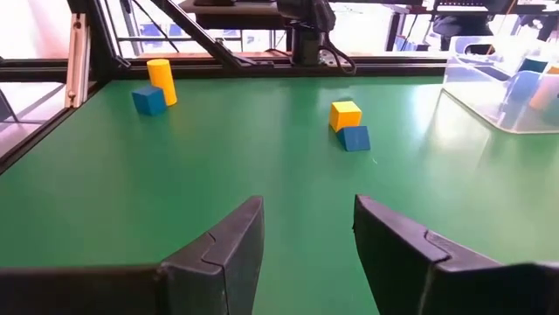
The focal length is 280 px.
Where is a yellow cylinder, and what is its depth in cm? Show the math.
Pixel: (158, 65)
Endpoints: (157, 58), (167, 105)
Size in pixels = √((167 − 157)² + (105 − 58)²) = 48 px
Real size ≈ 6.5 cm
Distance = focal length × real size ÷ size in pixels = 280 × 6.5 ÷ 48 = 37.9 cm
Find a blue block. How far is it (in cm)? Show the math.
Pixel: (352, 136)
Endpoints: (338, 140), (368, 137)
Size in pixels = √((368 − 338)² + (140 − 137)²) = 30 px
Real size ≈ 3.4 cm
Distance = focal length × real size ÷ size in pixels = 280 × 3.4 ÷ 30 = 31.7 cm
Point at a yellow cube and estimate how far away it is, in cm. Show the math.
Pixel: (344, 110)
Endpoints: (330, 117), (361, 114)
Size in pixels = √((361 − 330)² + (117 − 114)²) = 31 px
Real size ≈ 3.9 cm
Distance = focal length × real size ÷ size in pixels = 280 × 3.9 ÷ 31 = 35.2 cm
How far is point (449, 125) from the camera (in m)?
0.383
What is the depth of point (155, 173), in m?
0.283
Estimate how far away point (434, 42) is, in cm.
280.9
